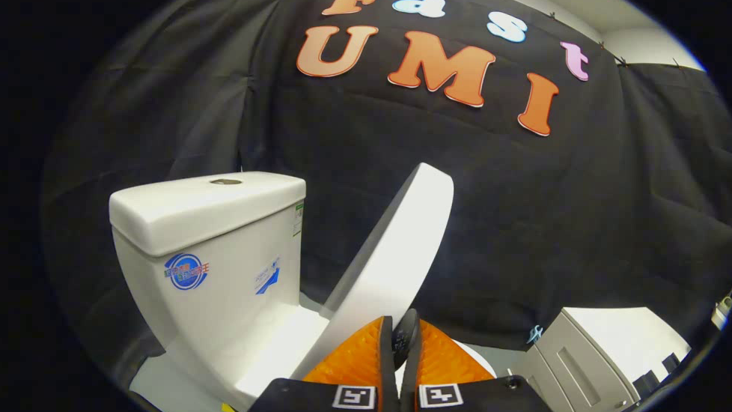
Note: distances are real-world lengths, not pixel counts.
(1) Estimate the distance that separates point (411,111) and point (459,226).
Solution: 61.8 cm
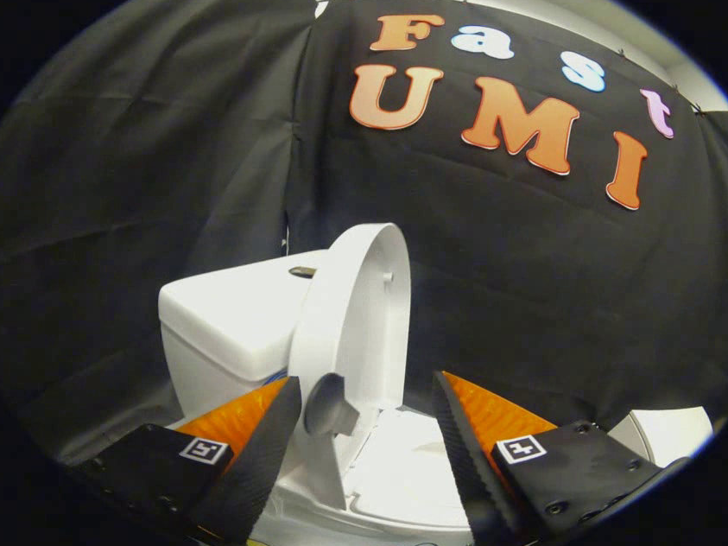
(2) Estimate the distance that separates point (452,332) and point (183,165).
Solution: 125.4 cm
